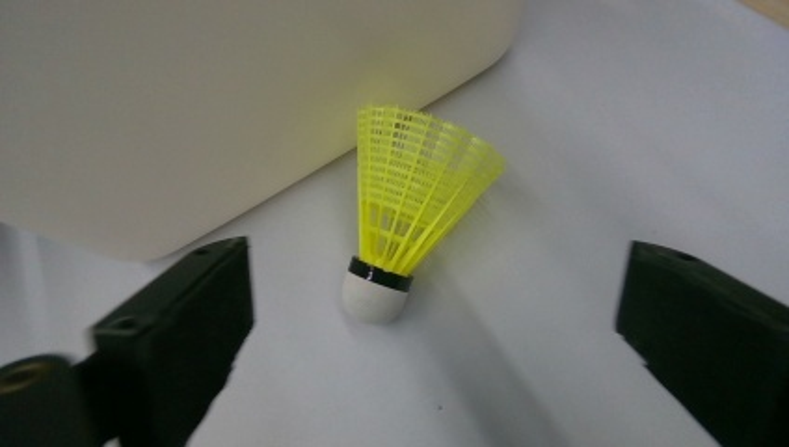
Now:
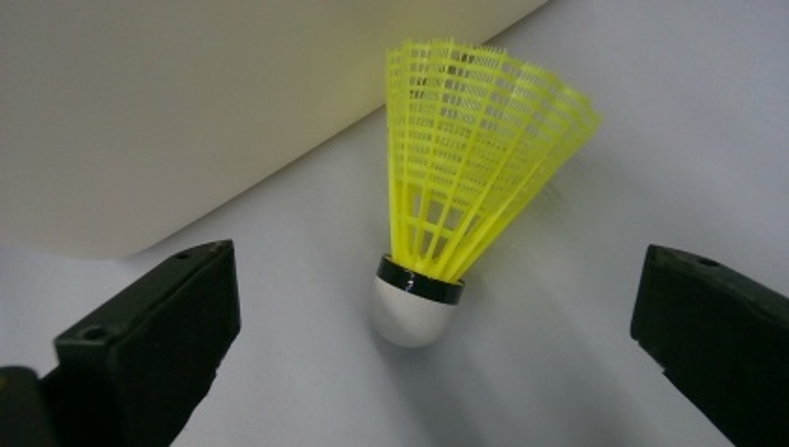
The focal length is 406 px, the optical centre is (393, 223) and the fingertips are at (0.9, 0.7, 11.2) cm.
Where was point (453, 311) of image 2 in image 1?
[405, 297]
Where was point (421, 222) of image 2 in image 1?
[379, 230]
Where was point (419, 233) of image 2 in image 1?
[378, 238]
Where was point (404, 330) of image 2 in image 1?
[367, 311]
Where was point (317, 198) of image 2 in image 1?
[305, 215]
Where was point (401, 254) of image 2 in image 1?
[365, 253]
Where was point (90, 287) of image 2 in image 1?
[120, 285]
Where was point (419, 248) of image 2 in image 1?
[378, 249]
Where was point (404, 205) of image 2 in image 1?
[367, 218]
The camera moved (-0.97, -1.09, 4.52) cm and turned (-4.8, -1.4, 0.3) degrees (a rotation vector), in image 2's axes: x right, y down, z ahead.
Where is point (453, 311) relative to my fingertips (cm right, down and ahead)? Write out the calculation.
Same point in image 1: (405, 297)
Lens distortion: small
Corrected for the turn = (405, 297) rotated by (4.8, 1.4, -0.3) degrees = (415, 262)
Disparity in y = 262 - 311 = -49 px
Pixels from centre = 262 - 223 = 39 px
Depth = (focal length * move down - pixels from centre * move ahead) / disparity = (406 * (-1.09) - 39 * 4.52) / (-49) = (-442.54 - 176.28) / (-49) = -618.82 / (-49) = 12.6 cm
Right of the camera = (x - centre x) * depth / focal length = (453 - 393) * 12.6 / 406 = 1.9 cm
Down from the camera = (y - centre y) * depth / focal length = (311 - 223) * 12.6 / 406 = 2.7 cm
Offset = (right, down, depth) - fingertips = (1.9, 2.7, 12.6) - (0.9, 0.7, 11.2) = (1.0, 2.0, 1.4) cm
Would the fingertips close on that exact spot? no
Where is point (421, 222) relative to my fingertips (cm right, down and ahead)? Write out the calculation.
Same point in image 1: (379, 230)
Lens distortion: small
Corrected for the turn = (379, 230) rotated by (4.8, 1.4, -0.3) degrees = (389, 196)
Disparity in x = 389 - 421 = -32 px
Pixels from centre = 389 - 393 = -4 px
Depth = (focal length * move right - pixels from centre * move ahead) / disparity = (406 * (-0.97) - (-4) * 4.52) / (-32) = (-393.82 - (-18.08)) / (-32) = -375.74 / (-32) = 11.7 cm
Right of the camera = (x - centre x) * depth / focal length = (421 - 393) * 11.7 / 406 = 0.8 cm
Down from the camera = (y - centre y) * depth / focal length = (222 - 223) * 11.7 / 406 = 0.0 cm
Offset = (right, down, depth) - fingertips = (0.8, 0.0, 11.7) - (0.9, 0.7, 11.2) = (-0.1, -0.7, 0.5) cm
Would the fingertips close on that exact spot? maybe
